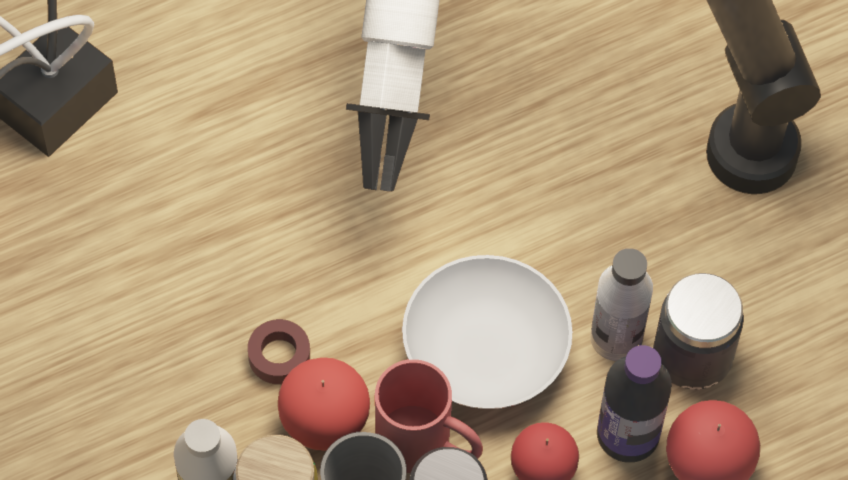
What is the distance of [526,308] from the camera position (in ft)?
7.75

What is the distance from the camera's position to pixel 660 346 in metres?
2.31

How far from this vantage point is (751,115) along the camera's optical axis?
2302 mm

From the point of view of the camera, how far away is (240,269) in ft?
7.84

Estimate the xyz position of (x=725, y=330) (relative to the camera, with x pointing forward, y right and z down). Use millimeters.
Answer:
(2255, 263, 79)

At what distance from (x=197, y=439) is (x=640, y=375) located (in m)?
0.38

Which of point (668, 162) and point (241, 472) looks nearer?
point (241, 472)

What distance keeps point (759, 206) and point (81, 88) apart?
2.111 ft

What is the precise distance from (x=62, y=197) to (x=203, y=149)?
0.460ft

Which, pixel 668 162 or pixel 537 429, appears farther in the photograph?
pixel 668 162

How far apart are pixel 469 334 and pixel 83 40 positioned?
44.2 cm

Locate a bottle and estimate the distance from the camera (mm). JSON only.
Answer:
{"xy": [634, 405], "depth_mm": 2206}

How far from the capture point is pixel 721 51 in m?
2.51

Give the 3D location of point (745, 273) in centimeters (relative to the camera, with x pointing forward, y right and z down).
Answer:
(239.5, 29.8, 3.1)

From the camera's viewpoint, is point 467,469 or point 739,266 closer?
point 467,469

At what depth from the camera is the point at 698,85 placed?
248.9cm

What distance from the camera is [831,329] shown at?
2.37 metres

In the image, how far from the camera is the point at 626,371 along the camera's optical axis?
2.19 m
